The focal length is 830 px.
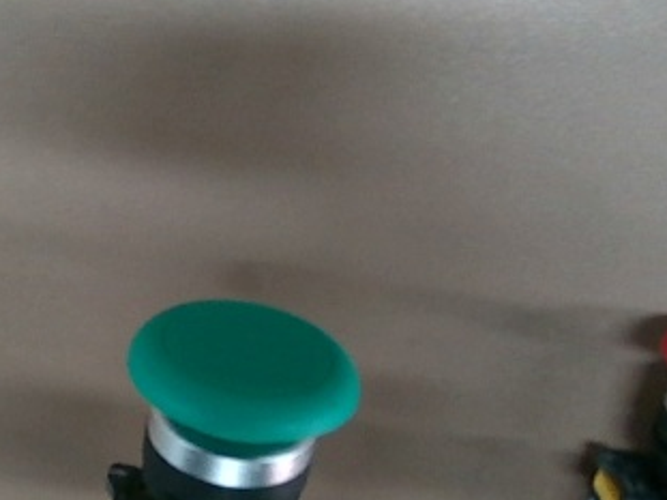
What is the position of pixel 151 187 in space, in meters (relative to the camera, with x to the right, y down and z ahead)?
(-0.042, -0.014, 0.190)

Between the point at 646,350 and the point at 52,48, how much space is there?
15.5cm

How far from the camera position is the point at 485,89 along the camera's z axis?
0.609ft

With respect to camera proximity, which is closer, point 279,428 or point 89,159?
point 279,428

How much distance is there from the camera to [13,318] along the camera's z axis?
0.199 meters

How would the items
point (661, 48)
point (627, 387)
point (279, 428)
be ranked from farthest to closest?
point (627, 387) > point (661, 48) > point (279, 428)

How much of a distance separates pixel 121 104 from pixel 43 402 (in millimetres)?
79

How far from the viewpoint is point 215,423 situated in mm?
123

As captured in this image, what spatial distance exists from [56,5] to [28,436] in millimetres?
108

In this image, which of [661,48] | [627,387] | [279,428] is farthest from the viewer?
[627,387]

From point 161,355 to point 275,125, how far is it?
0.237 ft

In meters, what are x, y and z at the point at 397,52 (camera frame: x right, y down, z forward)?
(0.014, -0.043, 0.183)

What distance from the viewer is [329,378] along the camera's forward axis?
134mm

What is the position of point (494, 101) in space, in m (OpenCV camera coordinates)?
(0.035, -0.032, 0.186)

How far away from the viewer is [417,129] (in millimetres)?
188

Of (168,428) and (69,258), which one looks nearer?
(168,428)

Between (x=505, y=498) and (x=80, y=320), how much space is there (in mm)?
116

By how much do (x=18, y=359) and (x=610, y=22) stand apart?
0.158 meters

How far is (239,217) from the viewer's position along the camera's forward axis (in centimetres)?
19.3

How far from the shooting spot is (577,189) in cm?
19.2

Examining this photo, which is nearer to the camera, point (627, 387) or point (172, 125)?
point (172, 125)

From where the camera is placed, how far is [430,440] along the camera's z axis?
0.689ft

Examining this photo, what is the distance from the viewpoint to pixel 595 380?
8.11 inches
